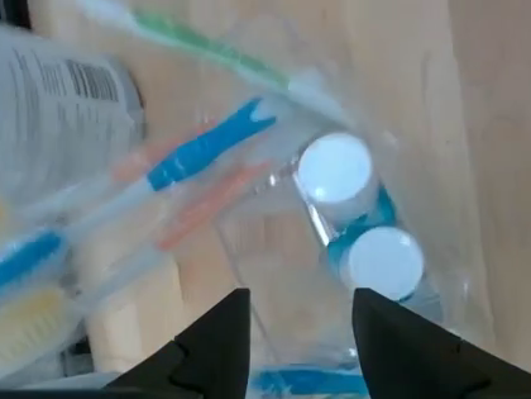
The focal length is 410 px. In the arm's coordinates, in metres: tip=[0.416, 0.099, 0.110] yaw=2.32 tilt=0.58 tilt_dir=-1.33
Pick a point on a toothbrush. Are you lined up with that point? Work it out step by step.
Toothbrush: pixel (32, 257)
Spot straight below the gripper: (395, 252)
Gap right in the picture ≈ -0.063 m
Gap up in the picture ≈ 0.011 m
Picture right, in the arm's axes = (cos(yaw), sin(yaw)) = (cos(2.32), sin(2.32)) = (-0.681, 0.732)
Picture up, in the arm's axes = (-sin(yaw), cos(yaw)) = (-0.732, -0.681)
Move = gap right × picture right + gap up × picture up = -0.063 × (-0.681, 0.732) + 0.011 × (-0.732, -0.681) = (0.035, -0.054) m
New position = tip + move = (0.416, 0.099) + (0.035, -0.054) = (0.451, 0.045) m
Distance to move = √(0.035² + (-0.054)²) = 0.064 m
Lined up (within 0.02 m)? 0.064 ≥ 0.02, so no
